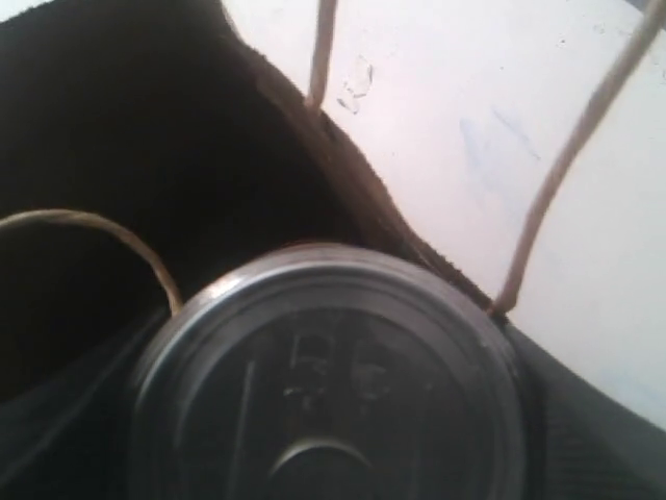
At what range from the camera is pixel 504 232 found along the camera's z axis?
39.9 cm

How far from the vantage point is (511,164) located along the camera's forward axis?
1.357 feet

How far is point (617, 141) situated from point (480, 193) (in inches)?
4.82

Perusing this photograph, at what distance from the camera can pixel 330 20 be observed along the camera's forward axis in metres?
0.45

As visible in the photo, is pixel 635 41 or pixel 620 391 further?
pixel 635 41

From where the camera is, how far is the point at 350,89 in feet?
1.41

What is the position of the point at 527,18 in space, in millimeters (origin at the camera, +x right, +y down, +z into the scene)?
(169, -183, 452)

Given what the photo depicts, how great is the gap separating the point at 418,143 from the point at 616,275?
0.18 metres

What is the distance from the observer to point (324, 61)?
43.7cm

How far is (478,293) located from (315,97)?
0.20 m

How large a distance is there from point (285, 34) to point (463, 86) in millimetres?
158

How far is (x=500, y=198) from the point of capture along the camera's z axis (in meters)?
0.41

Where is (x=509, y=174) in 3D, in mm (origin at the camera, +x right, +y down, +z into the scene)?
(141, -43, 411)

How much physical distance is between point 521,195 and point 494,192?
0.83 inches

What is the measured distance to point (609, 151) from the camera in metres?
0.42

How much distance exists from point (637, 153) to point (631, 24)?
0.12 m

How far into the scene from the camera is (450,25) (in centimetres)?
44.9

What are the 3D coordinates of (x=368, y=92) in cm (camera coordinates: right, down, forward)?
(3.0, -11.4, 43.0)

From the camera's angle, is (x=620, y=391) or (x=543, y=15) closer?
(x=620, y=391)

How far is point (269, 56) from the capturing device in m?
0.44
